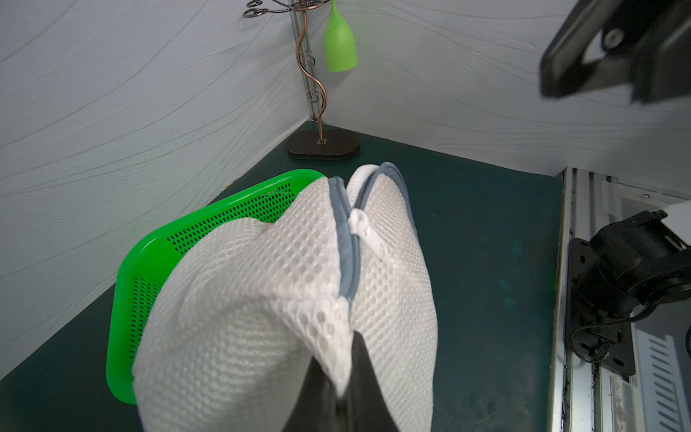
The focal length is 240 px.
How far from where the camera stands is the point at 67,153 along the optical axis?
38.9 centimetres

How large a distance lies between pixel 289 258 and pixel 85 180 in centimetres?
54.1

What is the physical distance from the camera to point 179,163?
1.785 ft

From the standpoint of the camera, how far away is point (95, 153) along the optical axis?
418 mm

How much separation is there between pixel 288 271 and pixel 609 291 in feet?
1.522

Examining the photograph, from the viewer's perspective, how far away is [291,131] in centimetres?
80.7

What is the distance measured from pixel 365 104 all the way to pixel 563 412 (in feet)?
2.335

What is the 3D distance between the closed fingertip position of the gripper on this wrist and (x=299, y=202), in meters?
0.059

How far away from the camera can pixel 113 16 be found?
0.385m

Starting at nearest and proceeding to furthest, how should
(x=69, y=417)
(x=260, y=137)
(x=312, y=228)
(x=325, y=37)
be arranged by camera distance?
(x=312, y=228), (x=69, y=417), (x=325, y=37), (x=260, y=137)

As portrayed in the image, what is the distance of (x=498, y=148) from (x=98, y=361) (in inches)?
35.00

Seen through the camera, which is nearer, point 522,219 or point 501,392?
point 501,392

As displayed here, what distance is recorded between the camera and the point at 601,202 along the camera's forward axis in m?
0.488

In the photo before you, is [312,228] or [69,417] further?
[69,417]

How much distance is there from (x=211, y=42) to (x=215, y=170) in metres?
0.268

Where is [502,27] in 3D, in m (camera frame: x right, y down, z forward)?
(0.315, -0.329, 0.470)

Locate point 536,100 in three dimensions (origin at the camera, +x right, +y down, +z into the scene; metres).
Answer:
(0.411, -0.212, 0.510)

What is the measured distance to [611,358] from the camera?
321mm

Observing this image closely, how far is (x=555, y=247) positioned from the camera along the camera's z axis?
440 millimetres

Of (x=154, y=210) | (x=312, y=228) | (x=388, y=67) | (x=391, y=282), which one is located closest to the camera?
(x=312, y=228)

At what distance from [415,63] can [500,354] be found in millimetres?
586

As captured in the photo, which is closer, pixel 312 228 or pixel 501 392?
pixel 312 228

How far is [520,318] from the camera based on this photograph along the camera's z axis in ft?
1.214

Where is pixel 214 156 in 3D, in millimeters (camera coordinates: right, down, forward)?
(-318, -123, 607)

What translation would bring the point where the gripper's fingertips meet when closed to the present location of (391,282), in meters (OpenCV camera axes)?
(0.024, -0.017, 0.023)

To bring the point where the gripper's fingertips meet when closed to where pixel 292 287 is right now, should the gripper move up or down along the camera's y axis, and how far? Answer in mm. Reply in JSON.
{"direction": "up", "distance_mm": 27}

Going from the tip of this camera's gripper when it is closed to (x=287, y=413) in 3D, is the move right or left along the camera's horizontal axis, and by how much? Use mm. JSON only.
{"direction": "left", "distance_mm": 20}
